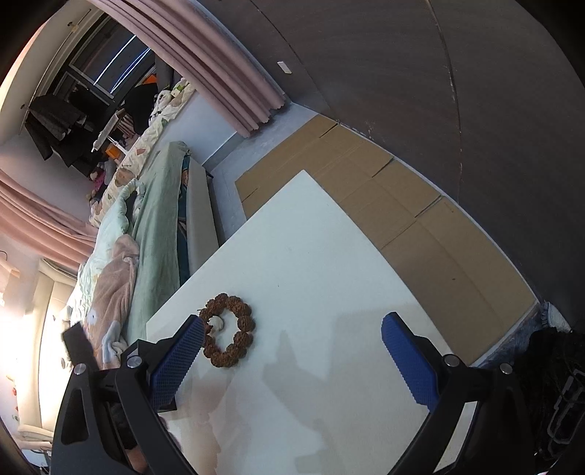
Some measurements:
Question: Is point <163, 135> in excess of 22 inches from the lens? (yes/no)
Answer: Yes

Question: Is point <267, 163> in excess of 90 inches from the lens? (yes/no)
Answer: No

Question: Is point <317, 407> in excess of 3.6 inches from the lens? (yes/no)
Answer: Yes

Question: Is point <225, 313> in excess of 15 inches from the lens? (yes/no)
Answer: No

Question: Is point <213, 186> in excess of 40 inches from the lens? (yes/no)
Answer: Yes

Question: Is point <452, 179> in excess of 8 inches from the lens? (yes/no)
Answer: Yes

